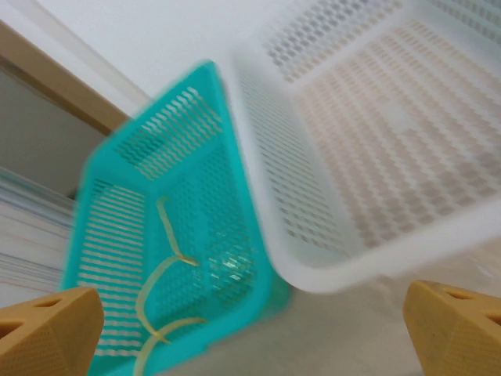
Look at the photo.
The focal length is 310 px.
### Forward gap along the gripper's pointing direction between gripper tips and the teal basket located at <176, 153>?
Approximately 39.5 centimeters.

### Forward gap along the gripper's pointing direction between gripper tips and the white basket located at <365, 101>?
Approximately 28.4 centimeters.

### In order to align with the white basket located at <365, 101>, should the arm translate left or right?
Right.

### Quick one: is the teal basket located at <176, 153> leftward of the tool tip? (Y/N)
Y.

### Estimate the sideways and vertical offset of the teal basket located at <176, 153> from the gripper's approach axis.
11.8 centimeters to the left; 9.6 centimeters down.

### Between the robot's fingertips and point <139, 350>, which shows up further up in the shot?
The robot's fingertips.

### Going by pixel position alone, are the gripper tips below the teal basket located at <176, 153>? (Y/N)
Y.

